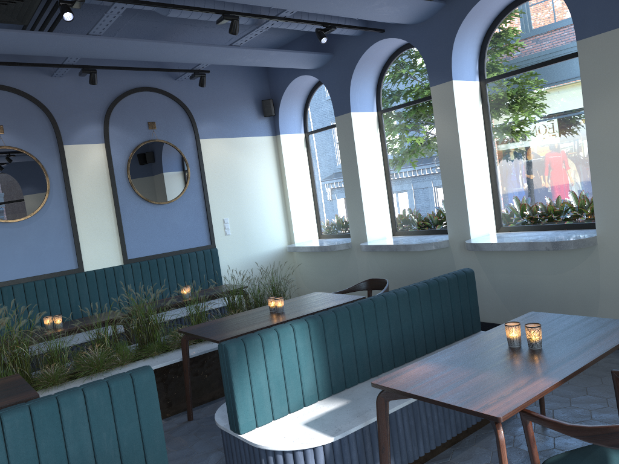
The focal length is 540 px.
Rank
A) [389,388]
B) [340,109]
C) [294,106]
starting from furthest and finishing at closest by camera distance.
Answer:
[294,106]
[340,109]
[389,388]

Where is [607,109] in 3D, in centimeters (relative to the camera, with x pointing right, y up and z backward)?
(248, 102, -446)

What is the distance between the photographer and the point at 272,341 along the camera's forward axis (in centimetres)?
302

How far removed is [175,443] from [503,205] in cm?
412

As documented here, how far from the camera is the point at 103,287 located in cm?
652

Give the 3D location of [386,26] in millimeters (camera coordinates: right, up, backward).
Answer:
(891, 2378, -6195)

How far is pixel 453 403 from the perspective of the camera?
7.16 feet

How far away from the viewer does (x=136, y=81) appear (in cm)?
694

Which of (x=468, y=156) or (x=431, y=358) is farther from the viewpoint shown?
(x=468, y=156)

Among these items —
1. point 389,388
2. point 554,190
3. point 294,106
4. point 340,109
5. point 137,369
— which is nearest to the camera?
point 389,388

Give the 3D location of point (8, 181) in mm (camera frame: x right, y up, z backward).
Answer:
(-3373, 565, -6000)

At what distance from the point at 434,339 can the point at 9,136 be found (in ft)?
16.9

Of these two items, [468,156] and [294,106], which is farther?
[294,106]

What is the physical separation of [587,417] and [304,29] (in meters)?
4.67

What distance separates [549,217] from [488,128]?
1161 mm

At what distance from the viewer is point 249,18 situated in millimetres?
5479

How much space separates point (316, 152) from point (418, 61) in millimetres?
2313

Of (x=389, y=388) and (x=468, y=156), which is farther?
(x=468, y=156)

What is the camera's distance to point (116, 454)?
248 centimetres

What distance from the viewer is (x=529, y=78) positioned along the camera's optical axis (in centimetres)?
546

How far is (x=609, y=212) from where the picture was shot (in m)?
4.57

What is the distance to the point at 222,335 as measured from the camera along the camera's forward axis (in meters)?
3.91

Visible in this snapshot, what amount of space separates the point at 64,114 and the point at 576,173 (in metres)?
5.70
